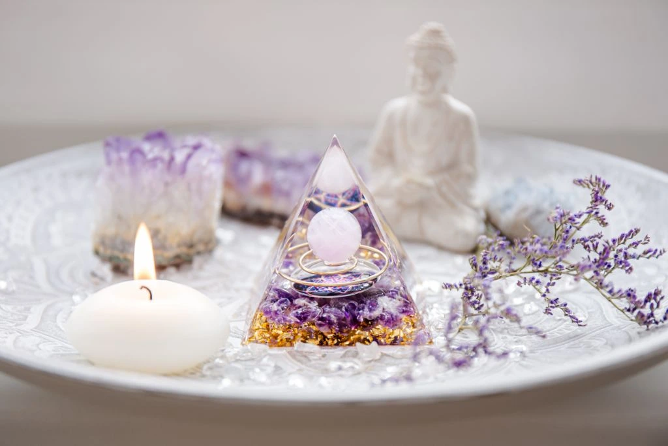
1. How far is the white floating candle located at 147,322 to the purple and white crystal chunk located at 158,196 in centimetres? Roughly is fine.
They're about 11 cm apart.
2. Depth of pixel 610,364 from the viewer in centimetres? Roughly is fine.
The camera is 33 cm from pixel 610,364.
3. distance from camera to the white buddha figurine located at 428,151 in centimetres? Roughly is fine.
It's about 49 cm away.
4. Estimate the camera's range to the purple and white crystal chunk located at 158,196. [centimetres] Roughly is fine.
Around 44 cm.
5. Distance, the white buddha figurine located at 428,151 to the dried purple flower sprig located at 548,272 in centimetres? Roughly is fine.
About 12 cm.
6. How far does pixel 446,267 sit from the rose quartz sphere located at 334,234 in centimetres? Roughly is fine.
roughly 10 cm
